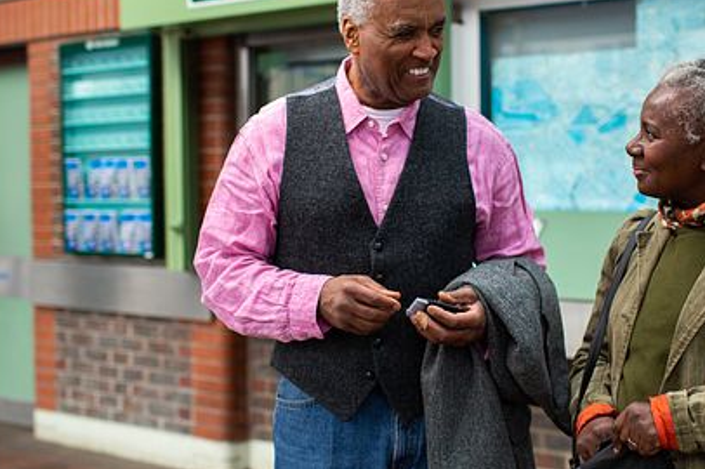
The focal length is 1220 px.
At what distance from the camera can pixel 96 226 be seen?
7180 mm

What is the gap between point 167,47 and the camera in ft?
21.2

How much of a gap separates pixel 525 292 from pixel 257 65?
4.33 meters

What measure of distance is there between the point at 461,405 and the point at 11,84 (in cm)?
642

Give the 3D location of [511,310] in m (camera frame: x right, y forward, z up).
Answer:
(0.31, 2.40, -0.15)

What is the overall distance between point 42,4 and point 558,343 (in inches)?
224

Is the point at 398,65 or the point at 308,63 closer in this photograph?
the point at 398,65

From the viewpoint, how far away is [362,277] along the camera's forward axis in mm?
2391

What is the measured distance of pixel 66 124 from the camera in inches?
290

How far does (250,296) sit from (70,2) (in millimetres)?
5233

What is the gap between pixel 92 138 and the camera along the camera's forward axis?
718 cm

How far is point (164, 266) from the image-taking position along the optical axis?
22.8 feet

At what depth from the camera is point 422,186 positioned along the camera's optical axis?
2.53 meters

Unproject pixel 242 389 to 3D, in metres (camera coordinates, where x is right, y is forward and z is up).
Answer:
(-0.60, 6.70, -0.85)

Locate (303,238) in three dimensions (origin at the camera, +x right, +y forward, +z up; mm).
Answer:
(-103, 2539, -9)

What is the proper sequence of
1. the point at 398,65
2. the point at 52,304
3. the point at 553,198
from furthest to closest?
1. the point at 52,304
2. the point at 553,198
3. the point at 398,65

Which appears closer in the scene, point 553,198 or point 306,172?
point 306,172

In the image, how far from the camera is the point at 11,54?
8.11 meters

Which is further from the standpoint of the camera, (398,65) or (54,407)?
(54,407)

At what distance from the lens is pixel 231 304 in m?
2.51

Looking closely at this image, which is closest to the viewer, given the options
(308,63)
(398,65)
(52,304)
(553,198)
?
(398,65)

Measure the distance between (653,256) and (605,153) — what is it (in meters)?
2.69

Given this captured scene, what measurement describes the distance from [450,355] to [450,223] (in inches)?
11.3
